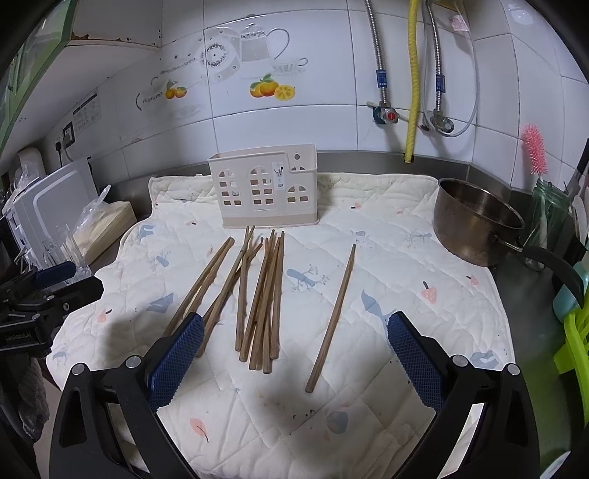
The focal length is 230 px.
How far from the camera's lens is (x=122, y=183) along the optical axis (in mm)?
527

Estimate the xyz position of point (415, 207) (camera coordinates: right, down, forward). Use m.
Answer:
(0.271, -0.096, 0.450)

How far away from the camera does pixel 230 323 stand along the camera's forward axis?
9.78 inches

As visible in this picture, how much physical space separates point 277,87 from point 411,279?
0.454 metres

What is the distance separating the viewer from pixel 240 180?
376 mm

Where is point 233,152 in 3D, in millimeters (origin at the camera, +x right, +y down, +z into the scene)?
(-119, -193, 406)

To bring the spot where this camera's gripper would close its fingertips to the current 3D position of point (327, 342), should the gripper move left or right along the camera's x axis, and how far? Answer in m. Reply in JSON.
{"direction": "right", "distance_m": 0.034}

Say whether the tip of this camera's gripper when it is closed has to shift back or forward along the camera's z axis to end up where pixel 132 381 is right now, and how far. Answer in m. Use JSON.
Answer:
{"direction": "back", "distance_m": 0.078}

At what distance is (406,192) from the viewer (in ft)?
1.499

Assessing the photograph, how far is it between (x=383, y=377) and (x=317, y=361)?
0.067 m

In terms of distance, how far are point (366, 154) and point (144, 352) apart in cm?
53.4

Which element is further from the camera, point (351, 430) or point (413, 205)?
point (413, 205)

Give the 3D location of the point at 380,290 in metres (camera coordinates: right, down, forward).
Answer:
(0.111, 0.051, 0.272)

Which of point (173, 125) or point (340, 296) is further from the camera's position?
point (173, 125)

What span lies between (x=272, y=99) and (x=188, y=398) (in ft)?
1.759

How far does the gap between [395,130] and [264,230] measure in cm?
36.9

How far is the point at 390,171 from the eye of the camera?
459 mm

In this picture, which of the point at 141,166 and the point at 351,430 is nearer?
the point at 351,430

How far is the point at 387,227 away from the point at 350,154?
18.5cm

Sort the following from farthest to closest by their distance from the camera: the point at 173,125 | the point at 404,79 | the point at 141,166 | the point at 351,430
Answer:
the point at 141,166, the point at 173,125, the point at 404,79, the point at 351,430

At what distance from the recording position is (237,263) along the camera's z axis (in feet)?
1.046

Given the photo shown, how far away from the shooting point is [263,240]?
1.269ft

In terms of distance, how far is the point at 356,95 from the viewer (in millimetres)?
391

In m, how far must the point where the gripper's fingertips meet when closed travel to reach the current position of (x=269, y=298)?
0.152

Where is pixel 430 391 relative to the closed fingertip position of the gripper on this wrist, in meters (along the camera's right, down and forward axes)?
(0.048, 0.014, -0.070)

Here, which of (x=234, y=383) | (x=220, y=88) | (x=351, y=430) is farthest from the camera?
(x=220, y=88)

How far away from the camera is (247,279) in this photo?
1.015ft
